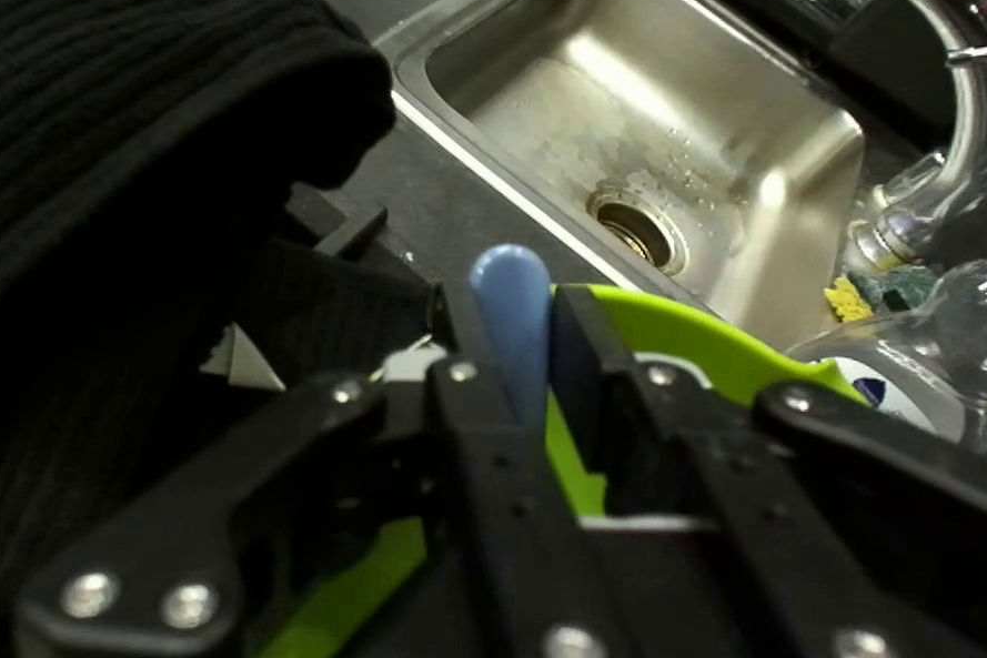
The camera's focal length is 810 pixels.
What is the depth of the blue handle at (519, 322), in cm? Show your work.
Real size ≈ 3.6 cm
Edge pixels: (500, 244), (545, 423)
Size in pixels = √((545 − 500)² + (423 − 244)²) = 185 px
Distance from the camera = focal length × real size ÷ size in pixels = 810 × 3.6 ÷ 185 = 15.8 cm
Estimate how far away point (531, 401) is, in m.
0.16
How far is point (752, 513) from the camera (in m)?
0.09
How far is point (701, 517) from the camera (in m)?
0.09
